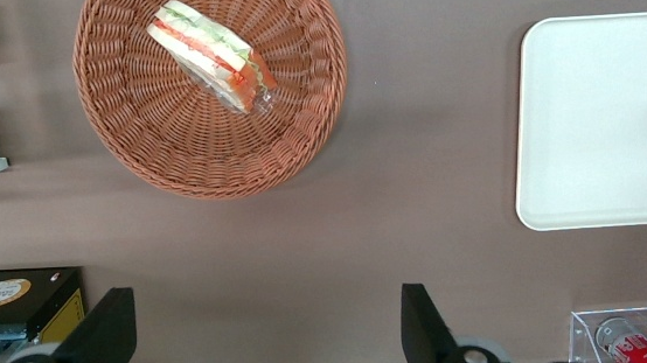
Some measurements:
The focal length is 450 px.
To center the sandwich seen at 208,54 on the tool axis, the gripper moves 2.9in to the left and 3.0in up.
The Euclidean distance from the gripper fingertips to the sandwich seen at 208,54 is 12.0in.
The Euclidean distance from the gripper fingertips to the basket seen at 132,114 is 16.7in.
